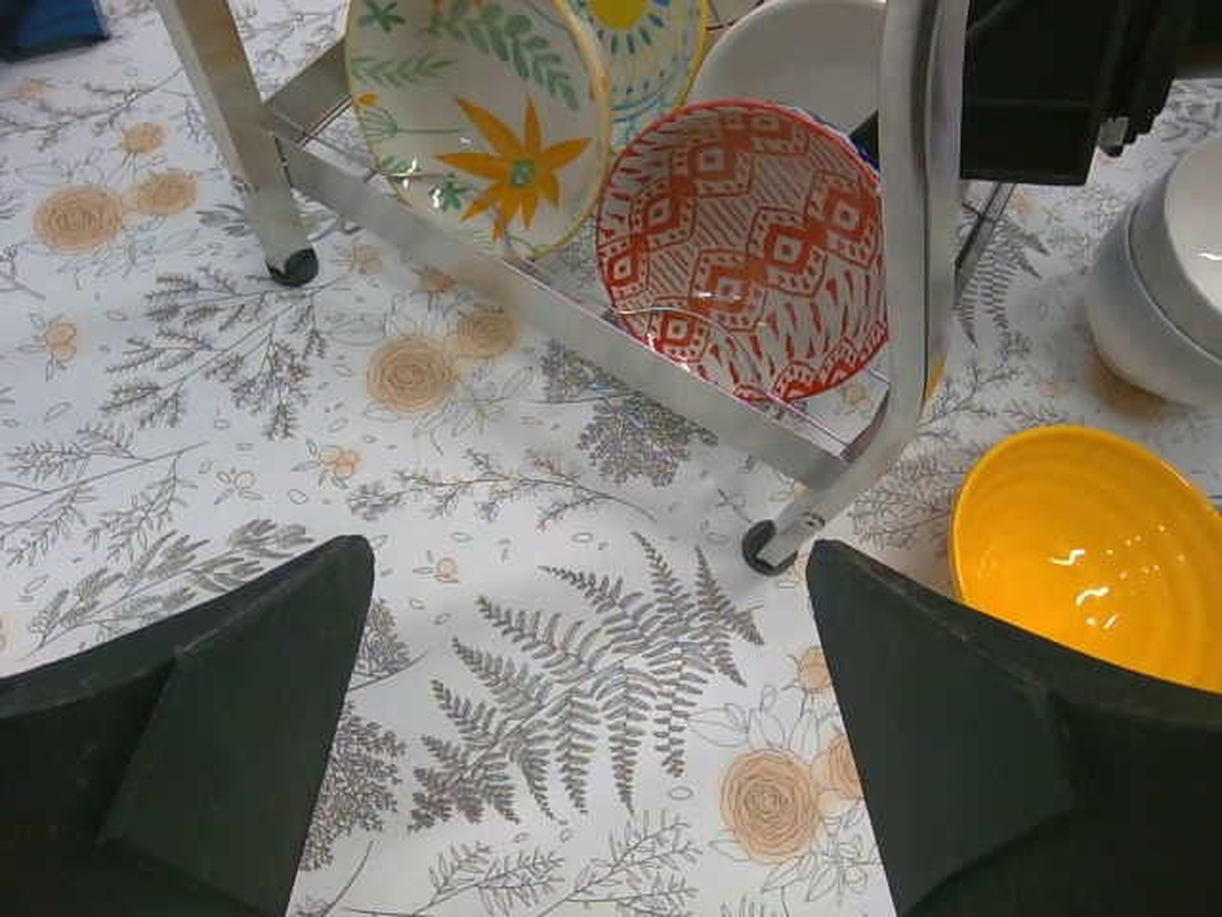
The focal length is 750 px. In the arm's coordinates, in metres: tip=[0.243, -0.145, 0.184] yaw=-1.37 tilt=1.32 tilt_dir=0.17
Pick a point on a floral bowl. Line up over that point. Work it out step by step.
Floral bowl: pixel (478, 115)
Going straight down, the gripper lands at: (536, 684)
Error right in the image ~ -0.040 m
Error up in the image ~ 0.234 m
Image right, in the arm's axes = (cos(yaw), sin(yaw)) = (cos(-1.37), sin(-1.37)) = (0.199, -0.980)
Image up, in the arm's axes = (-sin(yaw), cos(yaw)) = (0.980, 0.199)
Move = error right * image right + error up * image up = -0.040 * (0.199, -0.980) + 0.234 * (0.980, 0.199) = (0.221, 0.086) m
New position = tip + move = (0.243, -0.145) + (0.221, 0.086) = (0.464, -0.059) m
Distance to move = sqrt(0.221**2 + 0.086**2) = 0.237 m
Lined up before moving (within 0.02 m)? 0.237 >= 0.02, so no
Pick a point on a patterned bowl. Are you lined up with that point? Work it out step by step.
Patterned bowl: pixel (745, 249)
Going straight down, the gripper lands at: (536, 684)
Error right in the image ~ 0.071 m
Error up in the image ~ 0.156 m
Image right, in the arm's axes = (cos(yaw), sin(yaw)) = (cos(-1.37), sin(-1.37)) = (0.199, -0.980)
Image up, in the arm's axes = (-sin(yaw), cos(yaw)) = (0.980, 0.199)
Move = error right * image right + error up * image up = 0.071 * (0.199, -0.980) + 0.156 * (0.980, 0.199) = (0.167, -0.039) m
New position = tip + move = (0.243, -0.145) + (0.167, -0.039) = (0.410, -0.184) m
Distance to move = sqrt(0.167**2 + (-0.039)**2) = 0.171 m
Lined up (within 0.02 m)? 0.171 >= 0.02, so no
